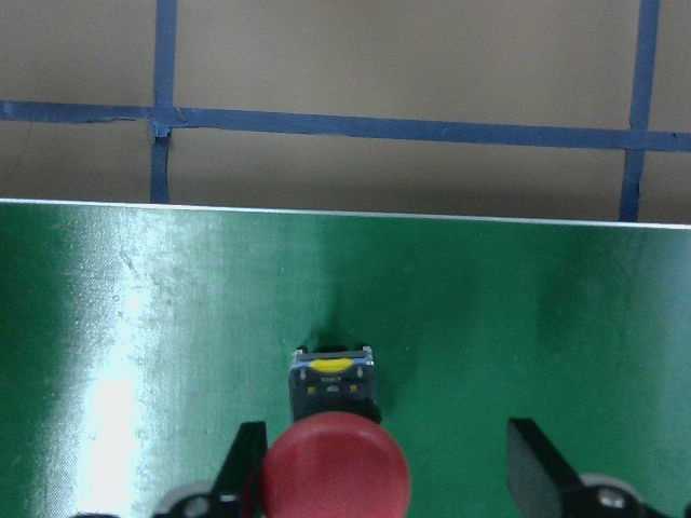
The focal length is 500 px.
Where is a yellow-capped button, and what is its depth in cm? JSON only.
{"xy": [335, 366], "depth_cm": 18.1}
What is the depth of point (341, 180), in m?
0.259
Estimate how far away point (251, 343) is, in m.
0.199
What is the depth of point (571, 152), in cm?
25.9
